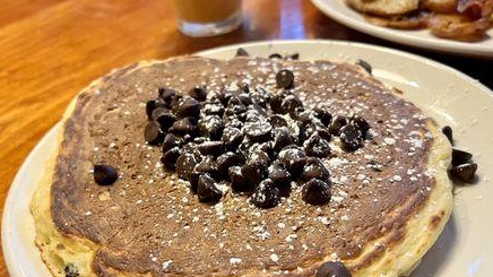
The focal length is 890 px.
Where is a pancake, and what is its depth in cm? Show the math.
Position in the image: (235, 236)
Endpoints: (35, 219), (449, 196)
Size in the image = √((449 − 35)² + (219 − 196)²) = 415 px
Real size ≈ 17.3 cm
Distance = focal length × real size ÷ size in the image = 890 × 17.3 ÷ 415 = 37.1 cm
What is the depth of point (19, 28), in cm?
69.3
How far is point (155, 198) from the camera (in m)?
0.39
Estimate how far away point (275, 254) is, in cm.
35.0
